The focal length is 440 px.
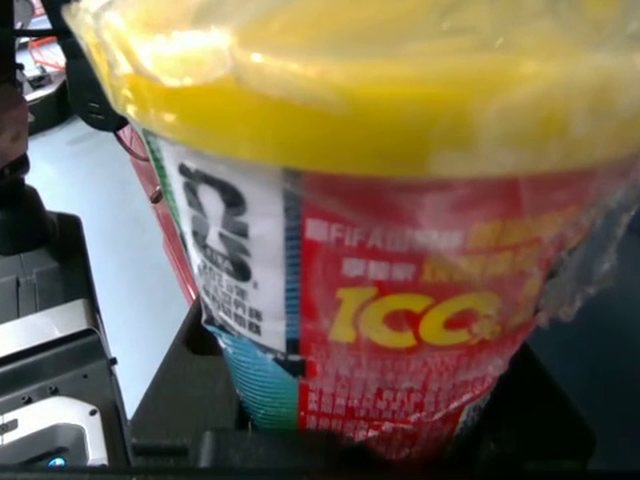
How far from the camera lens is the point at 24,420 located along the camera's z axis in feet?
1.313

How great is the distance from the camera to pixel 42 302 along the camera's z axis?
0.496 metres

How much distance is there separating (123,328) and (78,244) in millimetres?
1024

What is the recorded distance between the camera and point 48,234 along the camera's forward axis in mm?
563

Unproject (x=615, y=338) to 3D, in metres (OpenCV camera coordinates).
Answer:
(0.202, 0.067, 0.309)

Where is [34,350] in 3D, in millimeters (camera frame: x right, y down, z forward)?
(-307, 118, 450)

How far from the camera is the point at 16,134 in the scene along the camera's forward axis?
0.469 meters

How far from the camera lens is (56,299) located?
500 mm

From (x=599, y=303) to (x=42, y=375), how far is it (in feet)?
1.712

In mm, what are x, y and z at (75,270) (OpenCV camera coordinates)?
(-313, 38, 539)

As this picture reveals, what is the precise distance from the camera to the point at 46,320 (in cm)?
47.5

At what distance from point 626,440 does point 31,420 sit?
0.479 m

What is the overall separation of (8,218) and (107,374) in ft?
0.780

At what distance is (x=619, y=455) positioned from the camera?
0.262 metres

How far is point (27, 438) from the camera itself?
1.273 feet

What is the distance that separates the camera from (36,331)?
464 mm
